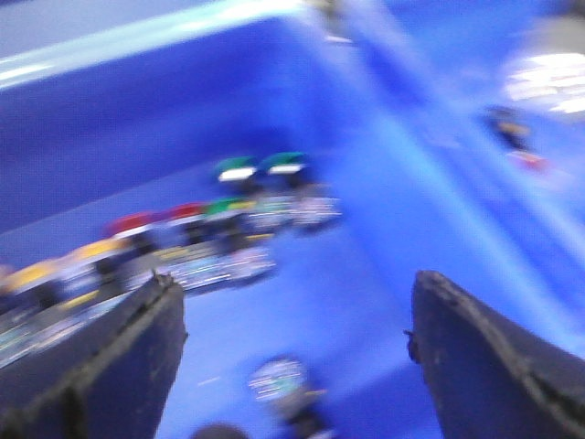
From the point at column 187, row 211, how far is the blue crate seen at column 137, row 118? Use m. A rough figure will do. It comes to 0.09 m.
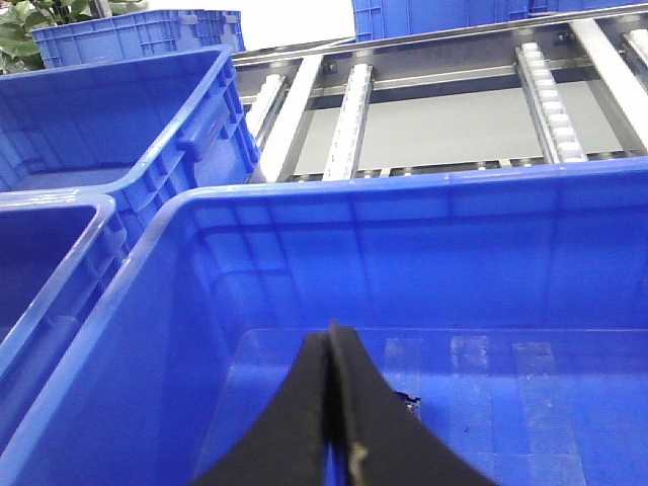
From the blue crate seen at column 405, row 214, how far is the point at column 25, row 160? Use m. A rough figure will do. It comes to 0.69 m.
